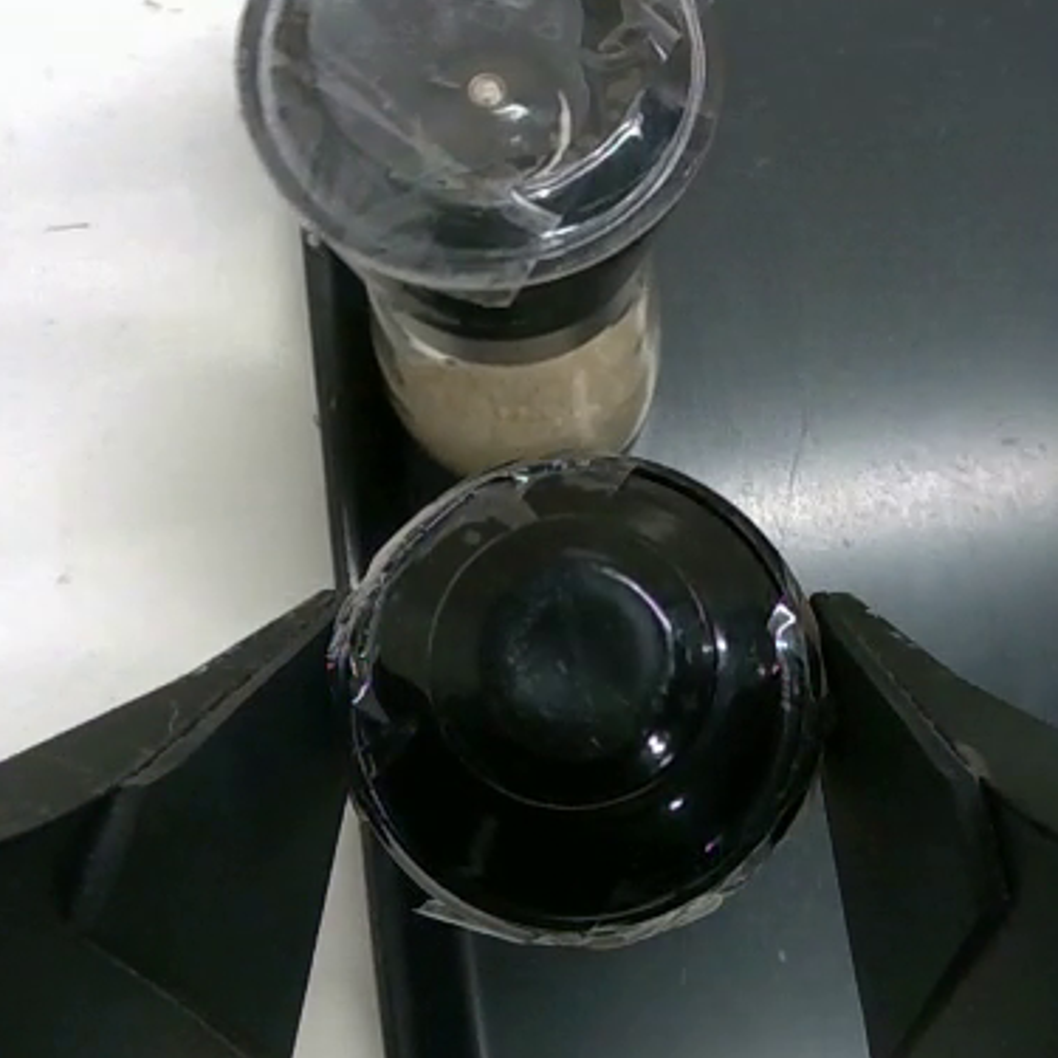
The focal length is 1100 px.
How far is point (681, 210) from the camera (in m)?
0.281
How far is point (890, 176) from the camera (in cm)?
28.6
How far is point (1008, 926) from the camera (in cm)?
7.5
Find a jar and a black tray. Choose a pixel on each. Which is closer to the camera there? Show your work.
Jar: at (481, 80), depth ≈ 13.9 cm
Black tray: at (1014, 356), depth ≈ 27.7 cm
Depths: 13.9 < 27.7
Answer: jar
